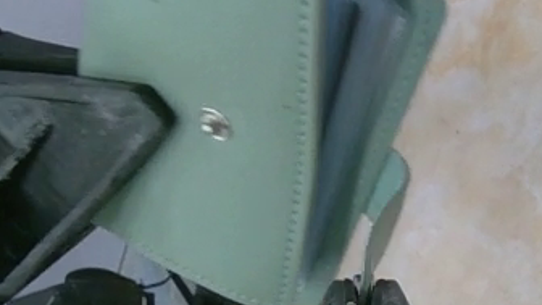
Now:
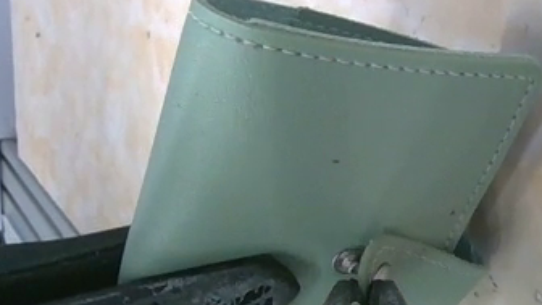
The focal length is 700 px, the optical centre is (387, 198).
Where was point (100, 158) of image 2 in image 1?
hidden
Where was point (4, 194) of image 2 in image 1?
hidden
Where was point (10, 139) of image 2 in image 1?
hidden
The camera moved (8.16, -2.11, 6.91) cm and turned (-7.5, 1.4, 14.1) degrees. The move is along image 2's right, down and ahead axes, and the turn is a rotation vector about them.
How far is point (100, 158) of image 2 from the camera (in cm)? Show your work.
Match in image 1: hidden, so can't triangulate
Depth ≈ 40.9 cm
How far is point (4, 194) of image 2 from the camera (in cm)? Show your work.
Match in image 1: hidden, so can't triangulate
Depth ≈ 63.4 cm
